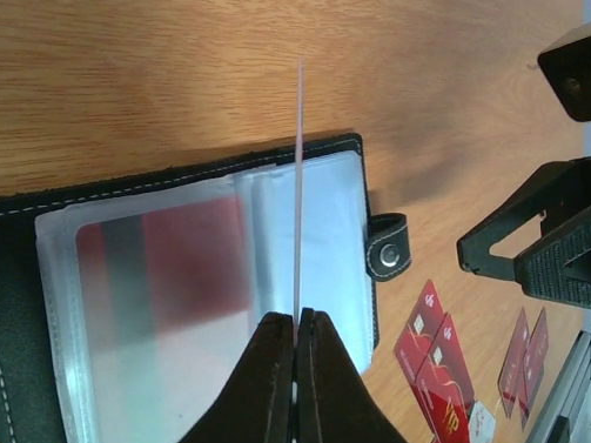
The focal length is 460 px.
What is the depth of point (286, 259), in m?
0.161
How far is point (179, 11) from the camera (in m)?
0.140
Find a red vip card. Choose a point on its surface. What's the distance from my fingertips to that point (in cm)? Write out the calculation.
Where the fingertips would meet: pixel (295, 338), depth ≈ 9.5 cm
Red vip card: pixel (511, 373), depth ≈ 40.1 cm
Ahead = object depth - fingertip depth = 40.1 - 9.5 = 30.6 cm
Right of the fingertips ≈ 19.2 cm
Down from the fingertips ≈ 14.0 cm
Total distance = √(ahead² + right² + down²) = √(30.6² + 19.2² + 14.0²) = 38.7 cm
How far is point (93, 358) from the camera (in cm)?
11.2
